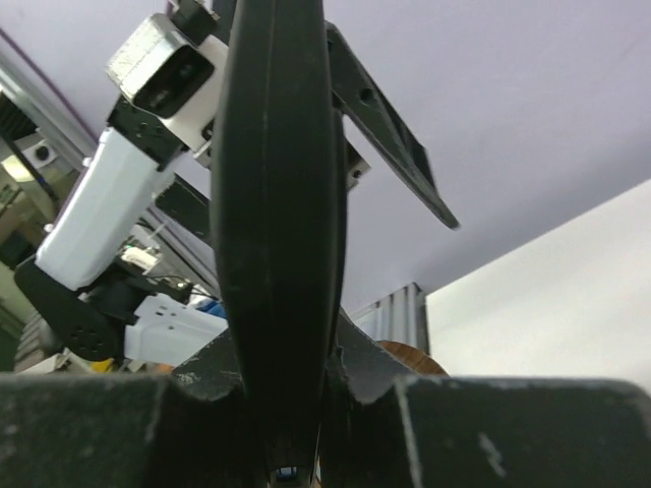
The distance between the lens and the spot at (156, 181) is 35.7 centimetres.
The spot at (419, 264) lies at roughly 75.1 centimetres from the camera.
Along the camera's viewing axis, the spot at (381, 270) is 76.7 centimetres out.
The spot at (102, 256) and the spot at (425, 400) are 42.3 centimetres apart.
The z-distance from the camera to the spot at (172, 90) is 23.3 centimetres.
